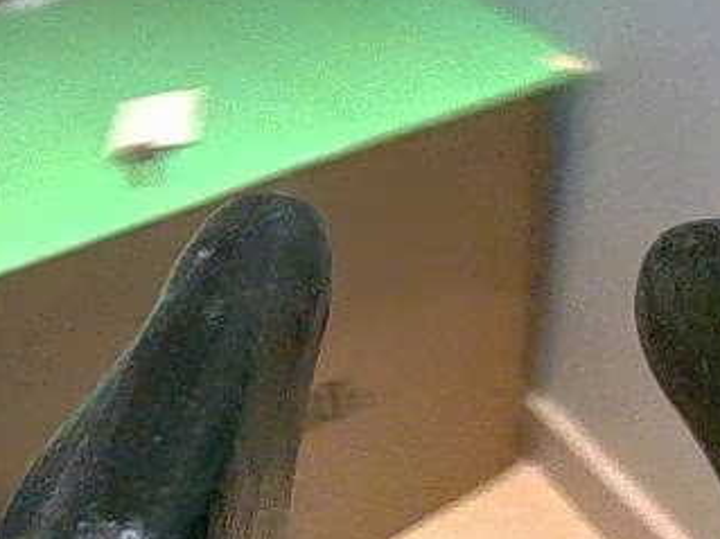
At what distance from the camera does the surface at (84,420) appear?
2.7 inches
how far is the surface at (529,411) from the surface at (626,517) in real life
5.8 inches
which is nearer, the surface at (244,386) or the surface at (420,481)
the surface at (244,386)
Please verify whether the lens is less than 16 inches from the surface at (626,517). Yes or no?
no
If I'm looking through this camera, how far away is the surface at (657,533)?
33.0 inches
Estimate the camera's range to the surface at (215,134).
25.8 inches
